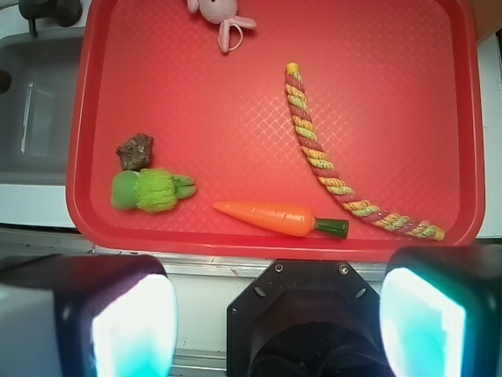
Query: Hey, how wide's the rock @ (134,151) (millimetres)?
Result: Close to 33 millimetres.
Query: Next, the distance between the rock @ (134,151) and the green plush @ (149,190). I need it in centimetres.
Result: approx 4.4 centimetres
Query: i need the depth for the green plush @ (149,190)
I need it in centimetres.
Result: Looks like 26.3 centimetres.
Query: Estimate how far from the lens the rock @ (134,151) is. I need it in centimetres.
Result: Somewhere near 27.5 centimetres.
